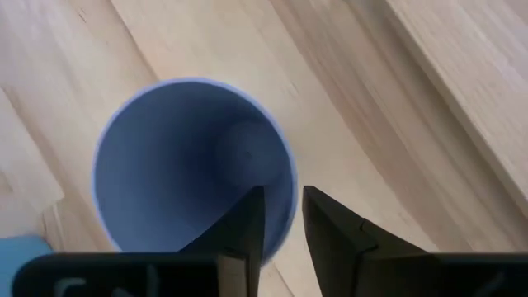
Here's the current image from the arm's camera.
What lateral offset separates the blue cup at (x=224, y=153) from the gripper's fingertips? Answer in a sentence. -> The off-center distance of the blue cup at (x=224, y=153) from the gripper centerline is 41mm to the left.
What forward advance puts the fingertips level with the blue cup at (x=224, y=153)? Answer in a sentence. -> Along where the gripper points, the separation between its tips and the blue cup at (x=224, y=153) is 109mm.
